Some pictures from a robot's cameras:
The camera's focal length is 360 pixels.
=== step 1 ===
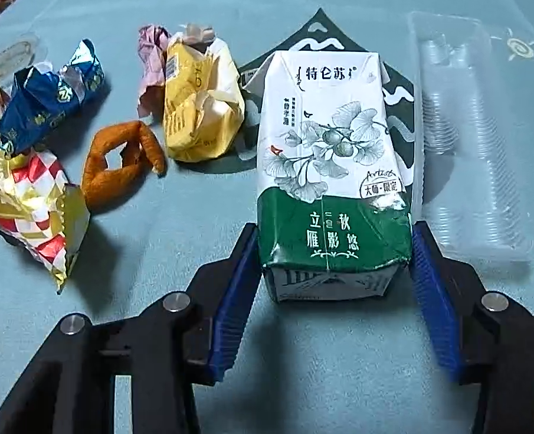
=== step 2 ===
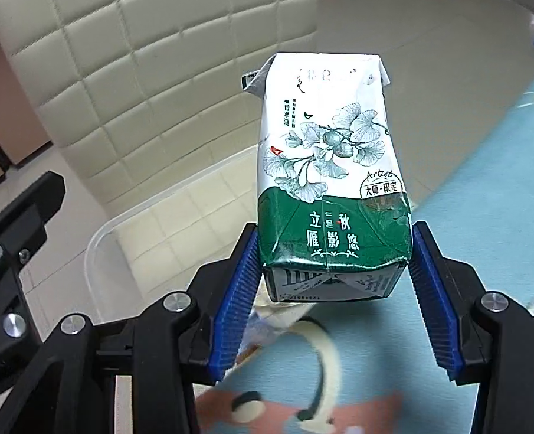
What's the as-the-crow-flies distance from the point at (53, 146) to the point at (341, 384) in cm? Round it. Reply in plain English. Straight-line distance, the point at (53, 146) to the point at (341, 384): 145 centimeters.
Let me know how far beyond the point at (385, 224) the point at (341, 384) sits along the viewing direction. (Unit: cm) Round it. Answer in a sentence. Compared with the point at (385, 224), the point at (341, 384) is farther from the lens by 3 centimeters.
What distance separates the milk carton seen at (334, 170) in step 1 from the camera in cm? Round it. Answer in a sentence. The distance from the camera to the milk carton seen at (334, 170) in step 1 is 12 centimeters.
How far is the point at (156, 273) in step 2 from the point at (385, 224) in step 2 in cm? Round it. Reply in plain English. Straight-line distance, the point at (156, 273) in step 2 to the point at (385, 224) in step 2: 41 centimeters.
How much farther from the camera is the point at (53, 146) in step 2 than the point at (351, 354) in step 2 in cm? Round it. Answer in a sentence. The camera's distance to the point at (53, 146) in step 2 is greater than its distance to the point at (351, 354) in step 2 by 111 centimeters.
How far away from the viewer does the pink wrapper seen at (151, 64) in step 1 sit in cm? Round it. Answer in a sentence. From the lens, the pink wrapper seen at (151, 64) in step 1 is about 18 centimeters away.
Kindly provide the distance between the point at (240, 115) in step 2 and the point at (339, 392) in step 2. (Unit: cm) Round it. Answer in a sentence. The point at (240, 115) in step 2 and the point at (339, 392) in step 2 sit about 45 centimeters from each other.
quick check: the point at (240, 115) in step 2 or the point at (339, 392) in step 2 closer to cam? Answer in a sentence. Of the point at (240, 115) in step 2 and the point at (339, 392) in step 2, the one in front from the camera's view is the point at (339, 392) in step 2.
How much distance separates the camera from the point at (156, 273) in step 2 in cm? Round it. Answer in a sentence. The point at (156, 273) in step 2 has a depth from the camera of 47 centimeters.
